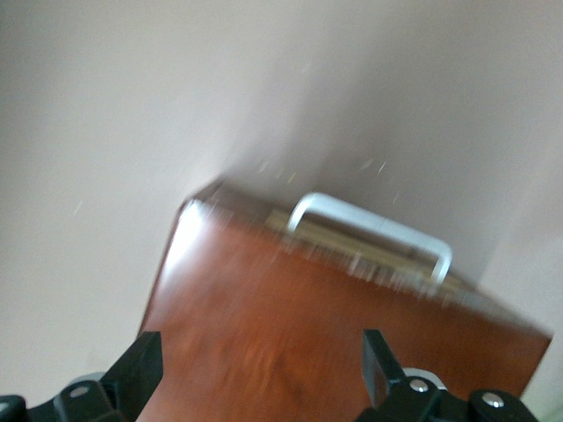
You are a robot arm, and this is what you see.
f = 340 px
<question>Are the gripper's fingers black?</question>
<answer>Yes, they are black.</answer>
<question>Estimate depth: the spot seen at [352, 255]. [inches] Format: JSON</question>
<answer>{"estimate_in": 11.4}</answer>
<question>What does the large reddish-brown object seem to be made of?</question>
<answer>It seems to be made of wood, or something with a wood-like finish.</answer>
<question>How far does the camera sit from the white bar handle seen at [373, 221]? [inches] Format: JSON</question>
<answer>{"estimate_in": 13.1}</answer>
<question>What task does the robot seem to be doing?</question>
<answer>It seems to be moving its gripper near a brown, box-like object with a handle, perhaps to pull the handle.</answer>
